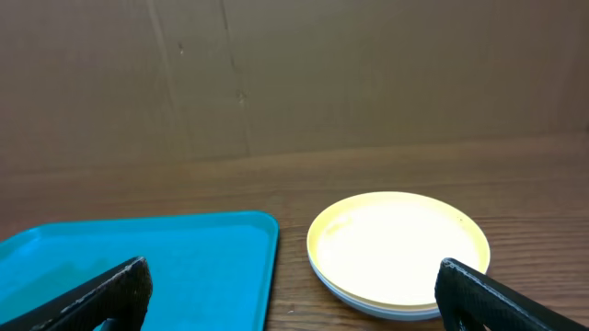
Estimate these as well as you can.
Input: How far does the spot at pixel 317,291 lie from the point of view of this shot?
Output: 307 mm.
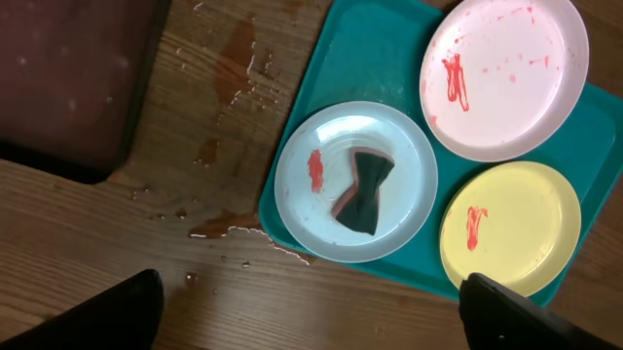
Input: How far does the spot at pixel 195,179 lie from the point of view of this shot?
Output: 356 mm.
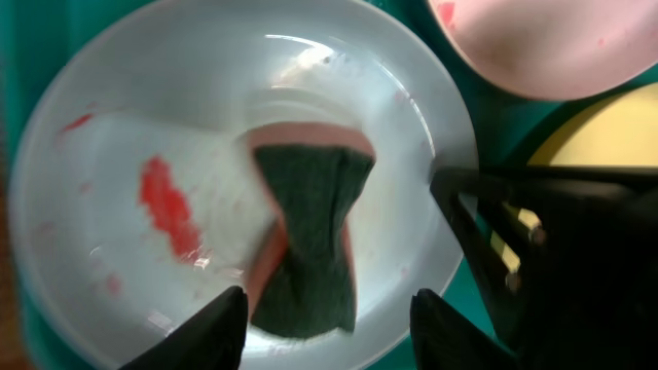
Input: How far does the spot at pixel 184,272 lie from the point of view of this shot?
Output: 153 mm.
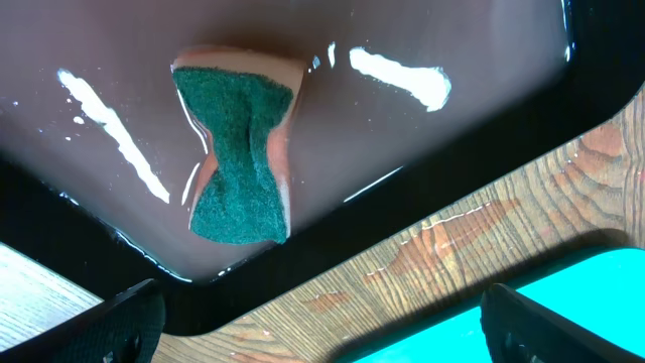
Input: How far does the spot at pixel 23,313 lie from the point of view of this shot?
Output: 220 mm.
